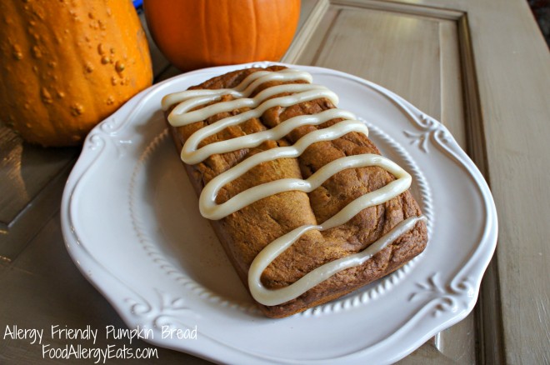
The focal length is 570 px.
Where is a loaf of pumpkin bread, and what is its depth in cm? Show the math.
Position in the image: (301, 203)
Edges: (191, 88), (383, 276)
Apparent size = sqrt((383 - 191)^2 + (276 - 88)^2) = 269 px
Actual size: about 17.0 cm
Distance = focal length * actual size / apparent size = 570 * 17.0 / 269 = 36.0 cm
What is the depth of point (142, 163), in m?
0.435
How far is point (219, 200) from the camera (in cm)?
37.3
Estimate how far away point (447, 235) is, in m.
0.393
